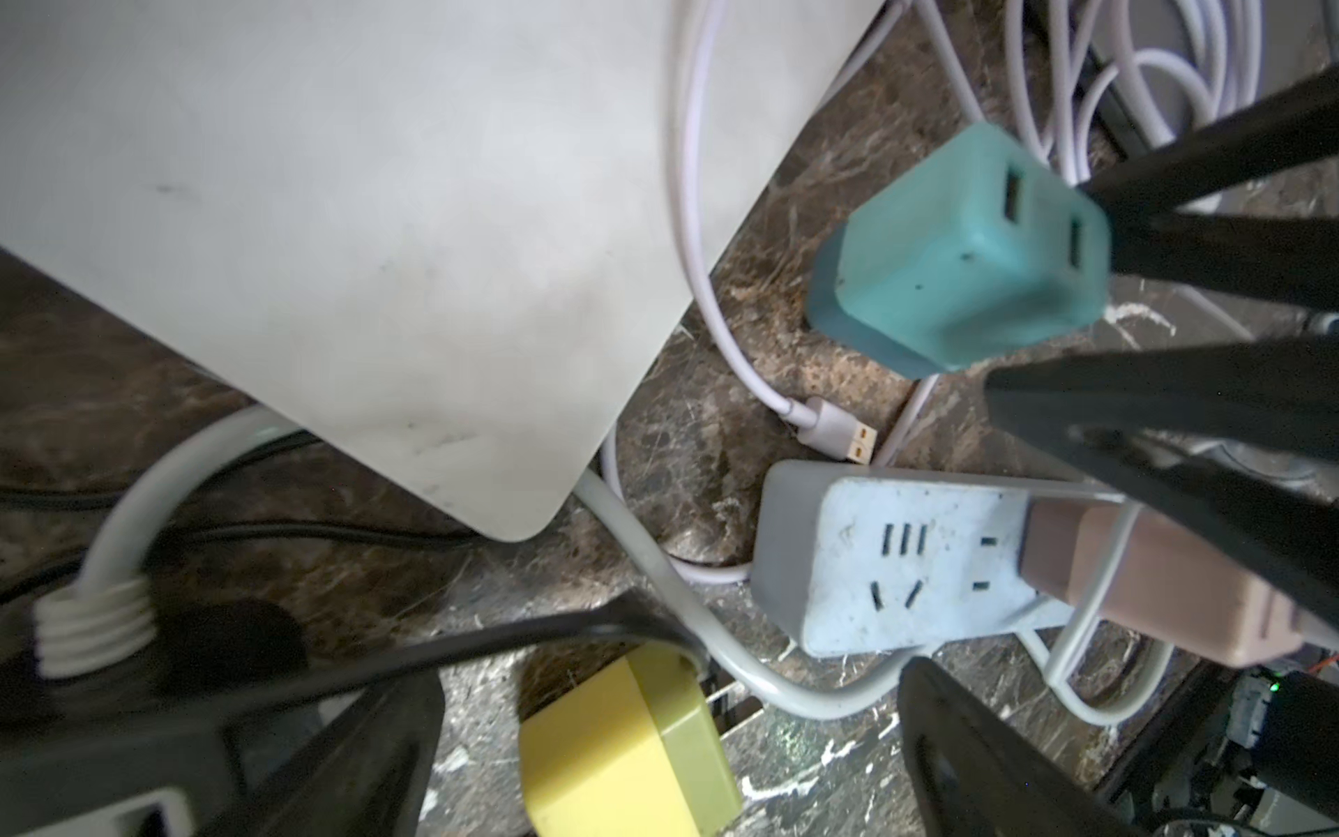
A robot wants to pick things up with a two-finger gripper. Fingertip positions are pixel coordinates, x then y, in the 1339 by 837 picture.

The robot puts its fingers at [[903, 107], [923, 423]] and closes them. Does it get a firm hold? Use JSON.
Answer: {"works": true}

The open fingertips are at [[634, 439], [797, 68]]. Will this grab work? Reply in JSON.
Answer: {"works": false, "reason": "misses"}

